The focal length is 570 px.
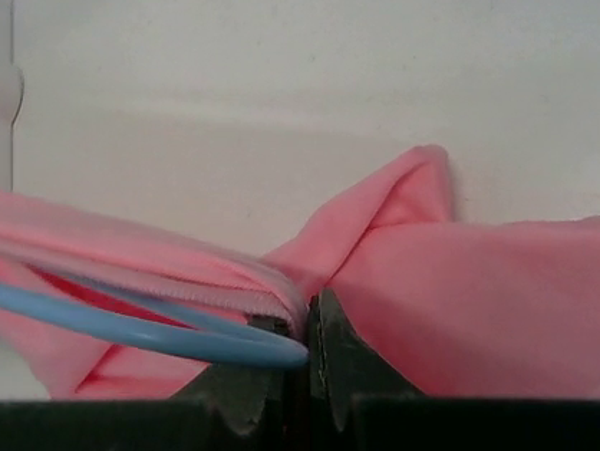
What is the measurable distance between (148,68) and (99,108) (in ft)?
0.157

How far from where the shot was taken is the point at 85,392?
27.2 cm

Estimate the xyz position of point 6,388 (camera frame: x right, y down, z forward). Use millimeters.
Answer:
(-199, 110, 380)

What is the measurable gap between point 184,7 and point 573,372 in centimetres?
28.1

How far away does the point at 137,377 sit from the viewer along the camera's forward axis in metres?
0.259

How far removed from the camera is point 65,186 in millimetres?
374

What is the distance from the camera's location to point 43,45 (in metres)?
0.414

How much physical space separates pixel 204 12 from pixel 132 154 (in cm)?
9.4

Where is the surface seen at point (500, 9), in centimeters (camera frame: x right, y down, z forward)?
(8.1, -8.8, 22.6)

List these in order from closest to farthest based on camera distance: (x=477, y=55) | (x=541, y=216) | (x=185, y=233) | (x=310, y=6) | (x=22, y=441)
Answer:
(x=22, y=441), (x=541, y=216), (x=477, y=55), (x=310, y=6), (x=185, y=233)

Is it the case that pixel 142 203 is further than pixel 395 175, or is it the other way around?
pixel 142 203

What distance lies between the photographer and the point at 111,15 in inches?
14.64

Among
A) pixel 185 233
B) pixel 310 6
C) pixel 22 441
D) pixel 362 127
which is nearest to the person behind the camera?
pixel 22 441

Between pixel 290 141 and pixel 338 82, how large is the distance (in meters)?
0.036

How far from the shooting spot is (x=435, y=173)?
0.217 metres

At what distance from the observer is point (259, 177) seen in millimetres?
284

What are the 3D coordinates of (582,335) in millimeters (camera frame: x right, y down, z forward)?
(90, 35, 179)

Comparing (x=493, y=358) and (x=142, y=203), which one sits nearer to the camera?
(x=493, y=358)

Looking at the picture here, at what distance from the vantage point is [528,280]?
0.612ft

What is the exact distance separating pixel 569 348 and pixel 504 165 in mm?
73

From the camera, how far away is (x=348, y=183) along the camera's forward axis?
0.835ft

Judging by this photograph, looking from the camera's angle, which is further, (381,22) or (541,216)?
(381,22)

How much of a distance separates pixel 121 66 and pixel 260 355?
1.014 ft
